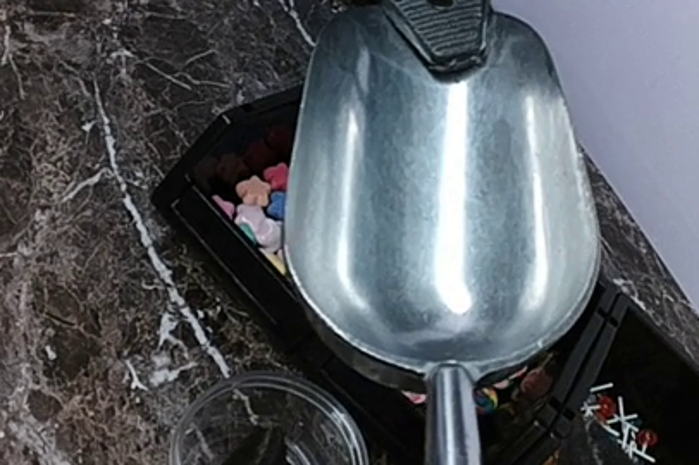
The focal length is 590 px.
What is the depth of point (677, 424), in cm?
36.8
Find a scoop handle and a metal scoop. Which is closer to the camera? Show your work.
Scoop handle: pixel (453, 457), depth ≈ 7.0 cm
Metal scoop: pixel (443, 226), depth ≈ 12.0 cm
Depths: 7.0 < 12.0
Closer: scoop handle
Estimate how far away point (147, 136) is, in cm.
37.3
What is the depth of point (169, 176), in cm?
30.9
